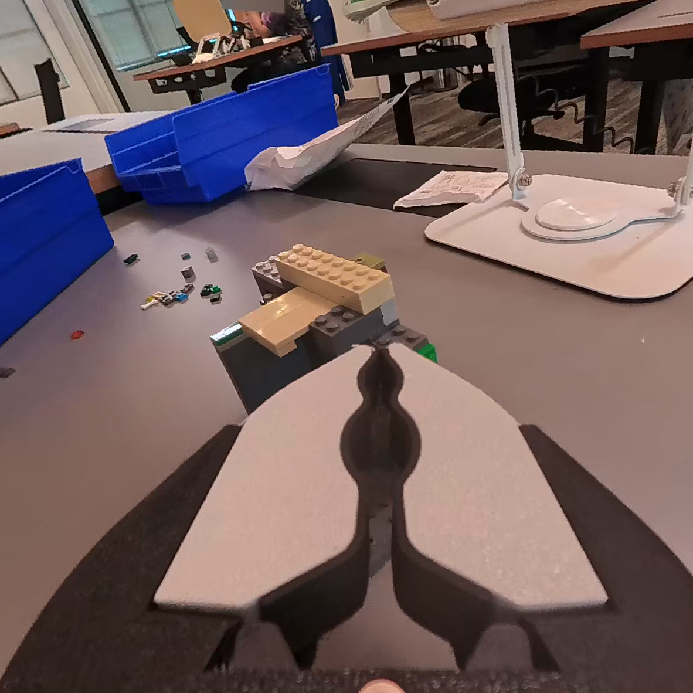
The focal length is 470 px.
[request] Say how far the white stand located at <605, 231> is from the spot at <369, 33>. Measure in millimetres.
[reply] 5566
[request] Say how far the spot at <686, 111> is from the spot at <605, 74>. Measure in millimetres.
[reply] 620
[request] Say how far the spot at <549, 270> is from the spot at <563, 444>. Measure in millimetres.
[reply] 162
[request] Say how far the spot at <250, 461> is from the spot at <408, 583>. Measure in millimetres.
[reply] 36
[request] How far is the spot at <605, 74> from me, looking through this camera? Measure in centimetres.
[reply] 172.8
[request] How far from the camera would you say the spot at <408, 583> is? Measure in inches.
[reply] 2.8
